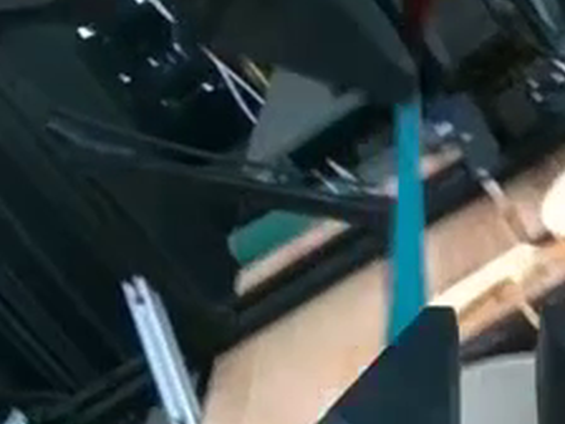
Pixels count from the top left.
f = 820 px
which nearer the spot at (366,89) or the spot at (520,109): The spot at (366,89)
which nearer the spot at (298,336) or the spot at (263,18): The spot at (263,18)
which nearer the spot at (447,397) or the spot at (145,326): The spot at (447,397)
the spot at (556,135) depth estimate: 0.691 metres
